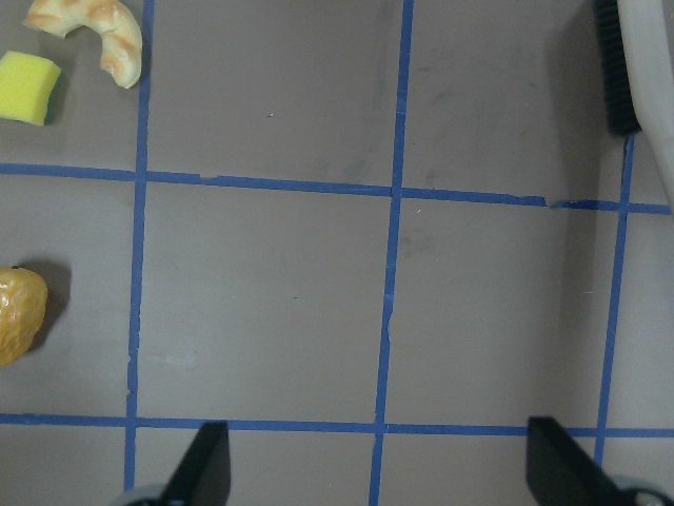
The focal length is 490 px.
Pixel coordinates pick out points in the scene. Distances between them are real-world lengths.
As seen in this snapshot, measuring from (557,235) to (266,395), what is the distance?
1.101ft

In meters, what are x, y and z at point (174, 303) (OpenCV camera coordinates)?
(-0.163, 0.052, 0.470)

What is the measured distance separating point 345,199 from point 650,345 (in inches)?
14.13

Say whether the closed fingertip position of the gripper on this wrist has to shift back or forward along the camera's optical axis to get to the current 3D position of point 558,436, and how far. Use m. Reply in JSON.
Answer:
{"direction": "back", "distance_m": 0.029}

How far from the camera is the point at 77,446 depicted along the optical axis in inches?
18.56

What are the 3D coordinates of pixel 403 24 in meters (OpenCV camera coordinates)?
(0.058, -0.217, 0.469)

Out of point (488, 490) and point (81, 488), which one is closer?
point (81, 488)

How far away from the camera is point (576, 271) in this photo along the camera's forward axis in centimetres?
50.2

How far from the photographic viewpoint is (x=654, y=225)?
50.5cm

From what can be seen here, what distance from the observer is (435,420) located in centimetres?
50.0

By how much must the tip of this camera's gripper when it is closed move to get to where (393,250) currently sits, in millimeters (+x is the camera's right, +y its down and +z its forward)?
(39, -59, 325)

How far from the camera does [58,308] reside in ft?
1.512

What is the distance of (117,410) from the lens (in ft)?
1.550

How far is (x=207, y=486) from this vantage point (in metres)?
0.121

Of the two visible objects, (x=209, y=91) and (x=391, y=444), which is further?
(x=391, y=444)

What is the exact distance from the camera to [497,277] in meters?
0.496

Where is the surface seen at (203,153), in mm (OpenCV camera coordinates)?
(-133, -91, 462)

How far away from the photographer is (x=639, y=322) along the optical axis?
51.2 centimetres

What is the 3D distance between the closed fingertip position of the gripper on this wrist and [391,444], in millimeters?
369

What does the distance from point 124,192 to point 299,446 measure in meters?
0.301

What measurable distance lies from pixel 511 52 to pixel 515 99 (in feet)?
0.151

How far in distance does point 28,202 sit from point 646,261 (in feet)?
2.017

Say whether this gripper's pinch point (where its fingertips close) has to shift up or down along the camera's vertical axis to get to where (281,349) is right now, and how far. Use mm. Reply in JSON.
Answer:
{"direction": "down", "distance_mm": 39}

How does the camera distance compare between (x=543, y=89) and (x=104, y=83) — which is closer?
(x=104, y=83)

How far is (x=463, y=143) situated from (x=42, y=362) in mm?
459
